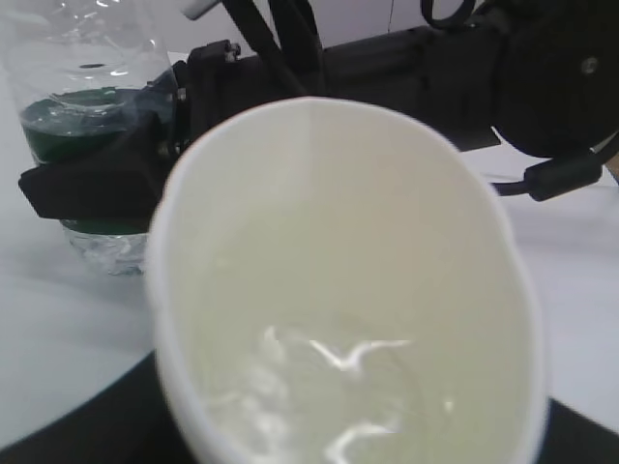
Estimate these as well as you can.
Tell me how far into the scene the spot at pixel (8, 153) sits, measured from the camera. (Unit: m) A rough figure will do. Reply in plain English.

The spot at pixel (8, 153) lies at roughly 0.34 metres from the camera.

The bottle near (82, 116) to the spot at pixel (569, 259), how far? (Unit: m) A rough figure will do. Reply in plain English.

From the bottle near (82, 116) to the spot at pixel (569, 259) it is 0.25 metres.

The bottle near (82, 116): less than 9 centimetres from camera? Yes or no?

No.

